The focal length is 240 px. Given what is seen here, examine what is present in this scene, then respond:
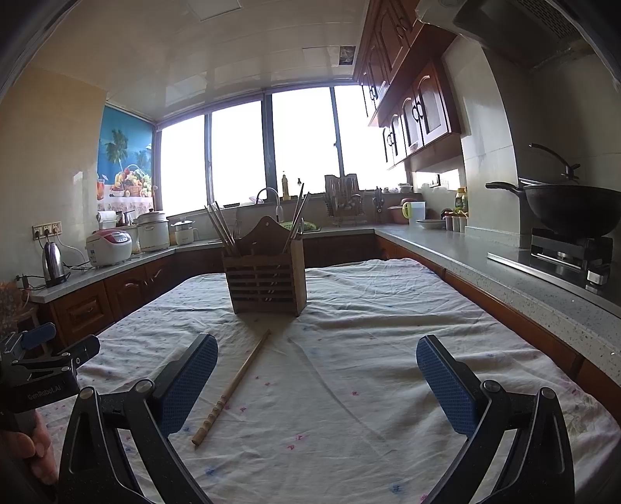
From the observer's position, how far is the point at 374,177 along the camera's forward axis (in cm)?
206.7

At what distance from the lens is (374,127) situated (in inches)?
73.67

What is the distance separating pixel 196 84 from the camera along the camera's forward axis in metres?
1.529

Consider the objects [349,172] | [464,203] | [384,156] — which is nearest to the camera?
[464,203]

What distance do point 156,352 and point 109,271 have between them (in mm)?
1029

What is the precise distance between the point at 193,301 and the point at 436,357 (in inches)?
22.91

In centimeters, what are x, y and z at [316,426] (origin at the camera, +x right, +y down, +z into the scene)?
(0.1, 14.5, 18.0)

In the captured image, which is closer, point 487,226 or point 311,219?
point 487,226

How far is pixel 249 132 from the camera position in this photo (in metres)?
2.046

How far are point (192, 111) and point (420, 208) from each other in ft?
8.069

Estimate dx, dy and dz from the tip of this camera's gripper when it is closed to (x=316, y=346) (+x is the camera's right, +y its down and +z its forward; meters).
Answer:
(0.000, 0.076, 0.193)

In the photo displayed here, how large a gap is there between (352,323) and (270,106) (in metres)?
2.366

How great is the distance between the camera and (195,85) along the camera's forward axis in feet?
5.064

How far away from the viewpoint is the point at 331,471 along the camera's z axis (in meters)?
0.130

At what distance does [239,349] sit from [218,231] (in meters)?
0.237

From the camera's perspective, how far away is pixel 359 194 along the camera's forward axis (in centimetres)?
178.6

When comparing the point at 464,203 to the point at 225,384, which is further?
the point at 464,203

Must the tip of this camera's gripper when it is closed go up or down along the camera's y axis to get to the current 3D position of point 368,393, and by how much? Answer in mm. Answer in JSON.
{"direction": "down", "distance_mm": 95}

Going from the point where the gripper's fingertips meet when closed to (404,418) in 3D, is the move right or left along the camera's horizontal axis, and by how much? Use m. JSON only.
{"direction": "right", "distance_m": 0.078}

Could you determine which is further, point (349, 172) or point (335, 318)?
point (349, 172)

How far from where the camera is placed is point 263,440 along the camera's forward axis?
16.4cm

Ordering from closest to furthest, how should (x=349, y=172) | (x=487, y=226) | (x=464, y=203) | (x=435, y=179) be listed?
(x=487, y=226) < (x=464, y=203) < (x=435, y=179) < (x=349, y=172)

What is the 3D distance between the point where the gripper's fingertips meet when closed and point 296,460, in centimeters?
12.0

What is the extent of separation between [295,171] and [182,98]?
1.479 metres

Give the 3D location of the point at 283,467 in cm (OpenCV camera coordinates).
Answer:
(-2.5, 15.7, 13.6)

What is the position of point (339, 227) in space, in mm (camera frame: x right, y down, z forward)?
(163, -266, 1655)

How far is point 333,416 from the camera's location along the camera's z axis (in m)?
0.191
